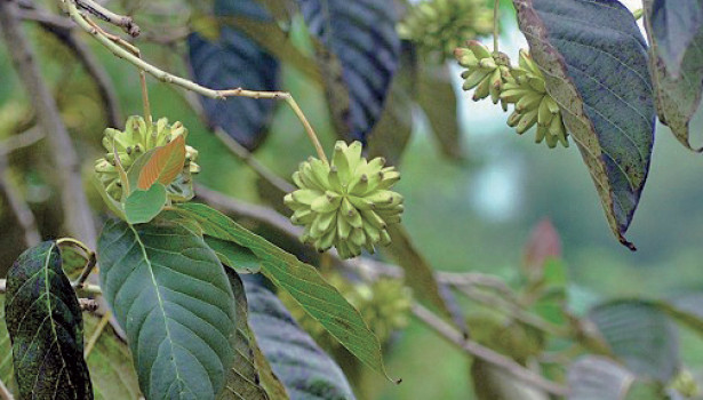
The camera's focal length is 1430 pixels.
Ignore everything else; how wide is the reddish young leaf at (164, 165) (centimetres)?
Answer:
1.0 centimetres
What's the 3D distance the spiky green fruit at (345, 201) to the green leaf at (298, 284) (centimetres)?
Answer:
4.1 centimetres
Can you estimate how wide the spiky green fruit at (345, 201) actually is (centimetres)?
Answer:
4.0 centimetres
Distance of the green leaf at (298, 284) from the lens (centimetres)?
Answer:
48.0 centimetres
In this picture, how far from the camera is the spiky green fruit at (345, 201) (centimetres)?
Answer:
50.6 centimetres
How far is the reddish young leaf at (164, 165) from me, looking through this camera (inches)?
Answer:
18.2 inches
